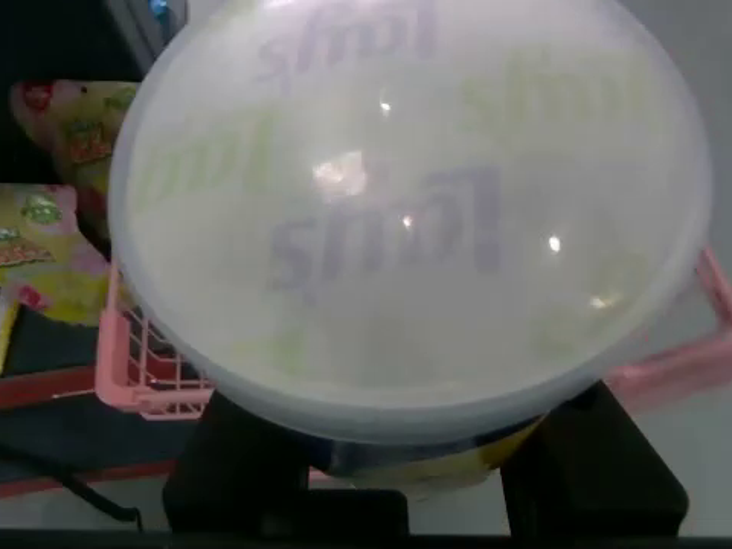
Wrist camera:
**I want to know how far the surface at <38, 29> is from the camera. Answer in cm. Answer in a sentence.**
In this image, the depth of the surface at <38, 29> is roughly 51 cm.

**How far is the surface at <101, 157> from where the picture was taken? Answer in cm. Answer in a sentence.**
Measured from the camera, the surface at <101, 157> is 58 cm away.

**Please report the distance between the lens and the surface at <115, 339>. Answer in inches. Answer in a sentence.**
Along the camera's viewing axis, the surface at <115, 339> is 15 in out.

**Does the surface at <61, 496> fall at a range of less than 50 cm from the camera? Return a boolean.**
False

